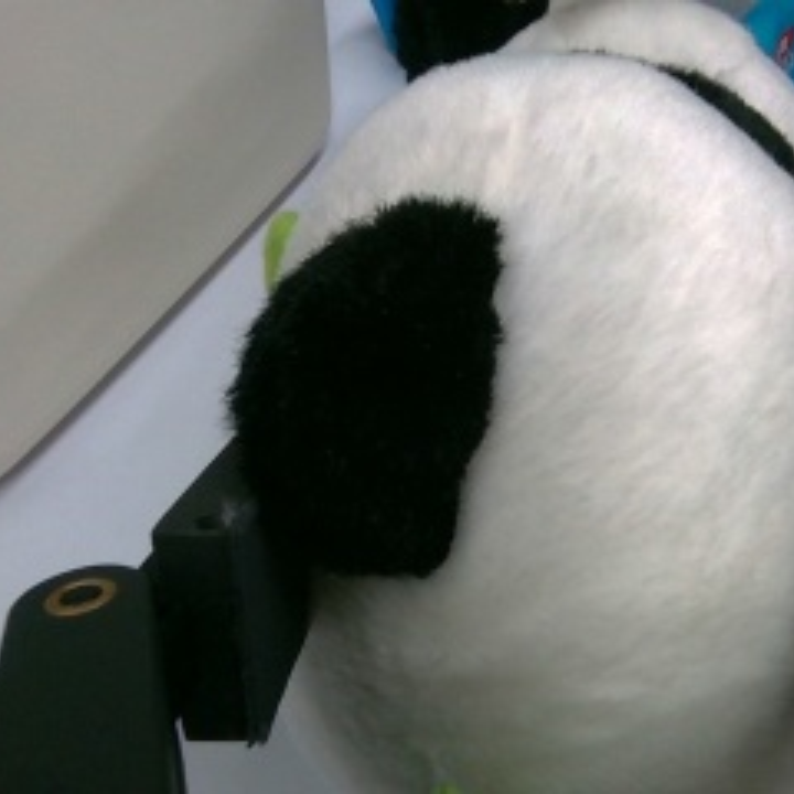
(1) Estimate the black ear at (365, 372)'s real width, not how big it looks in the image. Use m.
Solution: About 0.027 meters, judging by the image.
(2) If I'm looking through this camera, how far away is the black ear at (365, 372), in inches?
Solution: The black ear at (365, 372) sits about 3.0 inches away.
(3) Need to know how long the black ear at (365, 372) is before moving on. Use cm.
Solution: About 4.0 centimeters.
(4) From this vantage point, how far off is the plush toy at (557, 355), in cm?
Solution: I'd say 7.8 centimeters.
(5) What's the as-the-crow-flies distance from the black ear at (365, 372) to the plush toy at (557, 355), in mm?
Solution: ~21 millimeters
